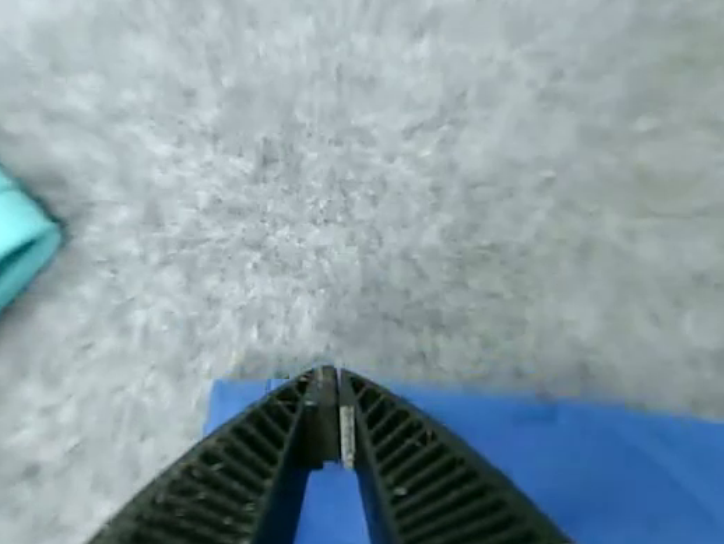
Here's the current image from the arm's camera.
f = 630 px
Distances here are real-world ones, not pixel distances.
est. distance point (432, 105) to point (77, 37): 7.2 cm
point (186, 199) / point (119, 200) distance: 1.4 cm
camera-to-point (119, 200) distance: 13.1 cm
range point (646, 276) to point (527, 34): 5.6 cm
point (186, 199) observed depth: 13.1 cm
